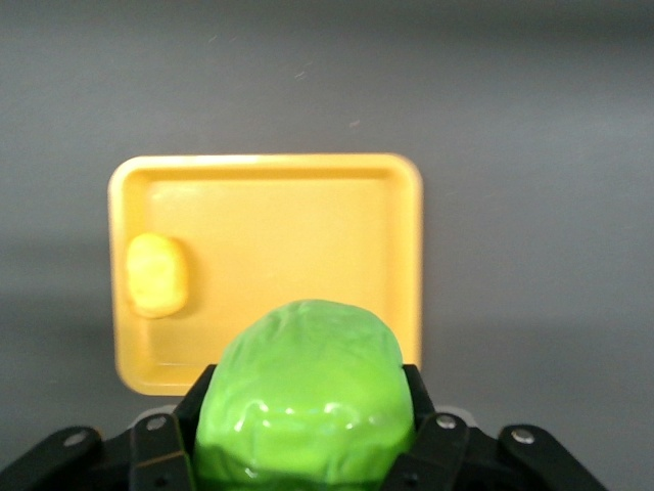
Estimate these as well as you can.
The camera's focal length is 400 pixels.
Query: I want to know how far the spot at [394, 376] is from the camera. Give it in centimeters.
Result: 12.6 centimeters
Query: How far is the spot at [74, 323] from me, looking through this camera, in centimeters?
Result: 46.1 centimeters
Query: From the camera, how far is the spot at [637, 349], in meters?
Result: 0.457 meters
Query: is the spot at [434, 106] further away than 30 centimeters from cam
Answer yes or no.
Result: yes
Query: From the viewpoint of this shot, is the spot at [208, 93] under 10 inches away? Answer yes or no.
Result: no
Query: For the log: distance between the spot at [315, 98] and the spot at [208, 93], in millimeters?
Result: 119 millimeters
